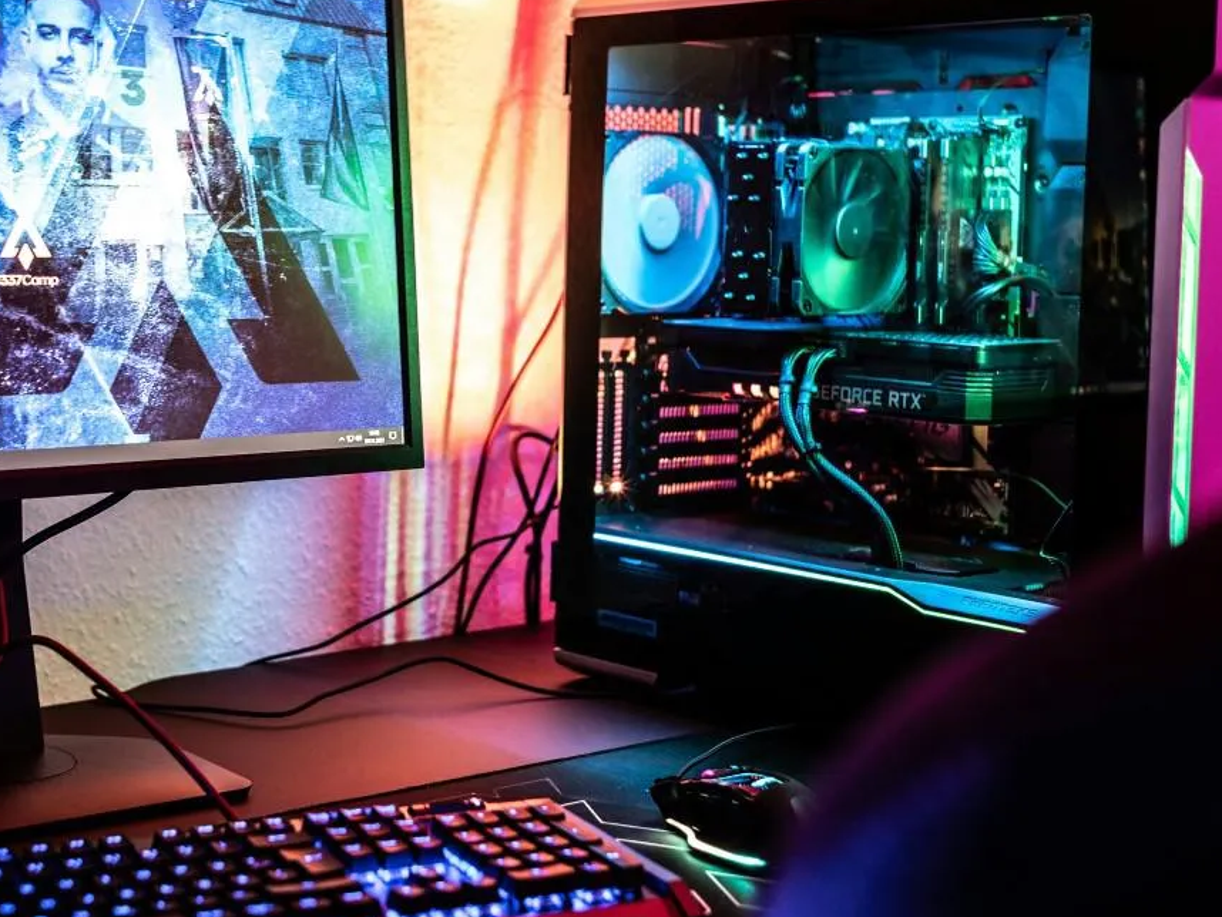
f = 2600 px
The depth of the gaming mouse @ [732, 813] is one hundred forty-four centimetres.
